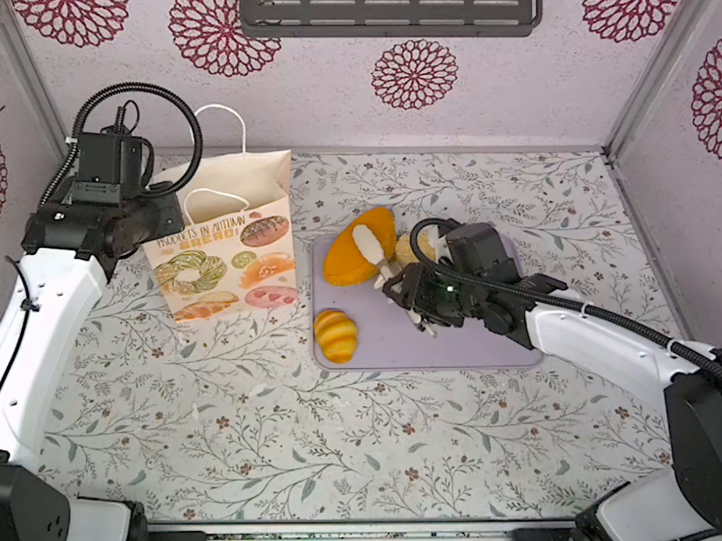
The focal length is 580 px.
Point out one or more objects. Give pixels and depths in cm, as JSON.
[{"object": "small striped croissant bun", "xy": [336, 331], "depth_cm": 92.9}]
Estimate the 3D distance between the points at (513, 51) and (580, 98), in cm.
19.6
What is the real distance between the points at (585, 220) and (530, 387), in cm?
38.2
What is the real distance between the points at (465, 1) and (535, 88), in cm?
30.7
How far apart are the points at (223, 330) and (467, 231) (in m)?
0.47
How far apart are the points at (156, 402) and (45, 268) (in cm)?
47.2
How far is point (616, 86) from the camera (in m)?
1.17
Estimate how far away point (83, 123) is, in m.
0.59
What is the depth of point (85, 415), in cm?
88.2
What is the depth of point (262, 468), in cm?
83.6
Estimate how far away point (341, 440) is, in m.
0.86
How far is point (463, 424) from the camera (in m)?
0.88
